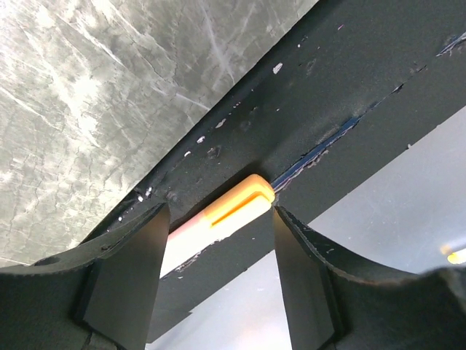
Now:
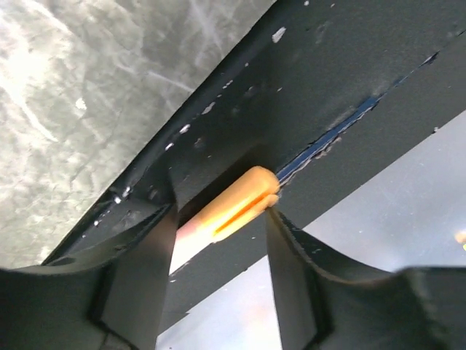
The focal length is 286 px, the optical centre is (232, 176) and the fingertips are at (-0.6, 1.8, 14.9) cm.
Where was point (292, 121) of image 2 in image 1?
[288, 136]
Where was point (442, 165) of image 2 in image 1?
[418, 177]
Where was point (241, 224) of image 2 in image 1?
[242, 224]
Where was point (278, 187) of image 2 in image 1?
[274, 192]
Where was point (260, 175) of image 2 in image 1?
[256, 181]
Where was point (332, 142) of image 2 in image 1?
[321, 154]
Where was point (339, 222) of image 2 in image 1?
[330, 227]
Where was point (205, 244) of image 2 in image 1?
[210, 242]
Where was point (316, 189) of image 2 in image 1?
[308, 195]
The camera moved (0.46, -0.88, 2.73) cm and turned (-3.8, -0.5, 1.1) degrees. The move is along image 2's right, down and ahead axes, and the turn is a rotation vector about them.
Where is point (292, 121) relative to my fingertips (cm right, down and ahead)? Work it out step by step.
In image 1: (288, 136)
Lens distortion: small
Corrected for the turn = (288, 136) rotated by (3.8, 0.5, -1.1) degrees = (290, 115)
Disparity in y = 115 - 121 = -6 px, too small to triangulate
Estimated depth ~ 13.4 cm
Right of the camera = (x - centre x) * depth / focal length = (292 - 232) * 13.4 / 286 = 2.8 cm
Down from the camera = (y - centre y) * depth / focal length = (121 - 176) * 13.4 / 286 = -2.6 cm
From the fingertips = (right, down, depth) - fingertips = (2.8, -2.6, 13.4) - (-0.6, 1.8, 14.9) = (3.4, -4.4, -1.5) cm
Between the fingers? no
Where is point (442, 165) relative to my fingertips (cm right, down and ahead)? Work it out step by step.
In image 1: (418, 177)
Lens distortion: small
Corrected for the turn = (418, 177) rotated by (3.8, 0.5, -1.1) degrees = (422, 154)
Disparity in x = 422 - 442 = -20 px
Pixels from centre = 422 - 232 = 190 px
Depth = (focal length * move right - pixels from centre * move ahead) / disparity = (286 * 0.46 - 190 * 2.73) / (-20) = (131.56 - 518.7) / (-20) = -387.14 / (-20) = 19.4 cm
Right of the camera ~ 14.5 cm
Down from the camera ~ -0.8 cm
From the fingertips = (right, down, depth) - fingertips = (14.5, -0.8, 19.4) - (-0.6, 1.8, 14.9) = (15.1, -2.6, 4.5) cm
Between the fingers? no
